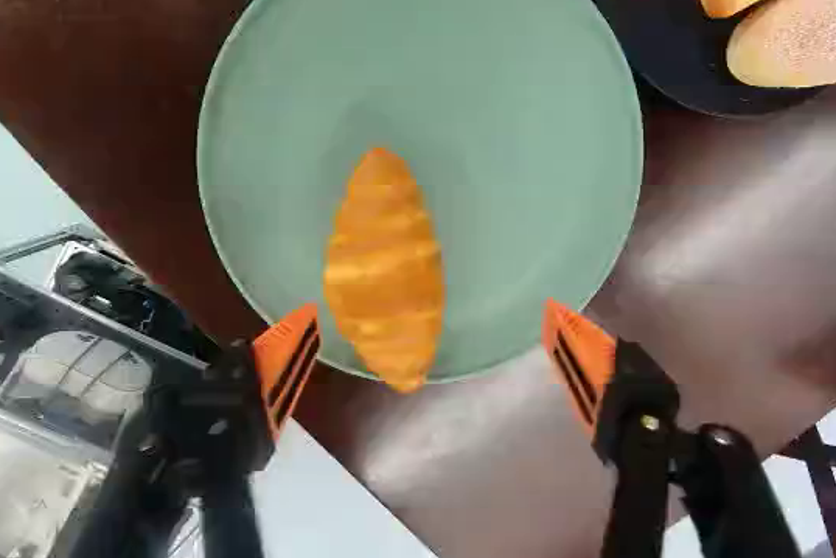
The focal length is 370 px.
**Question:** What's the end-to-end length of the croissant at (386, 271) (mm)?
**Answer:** 132

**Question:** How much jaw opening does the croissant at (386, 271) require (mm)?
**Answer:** 64

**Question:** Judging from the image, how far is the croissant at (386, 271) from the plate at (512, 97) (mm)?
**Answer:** 129

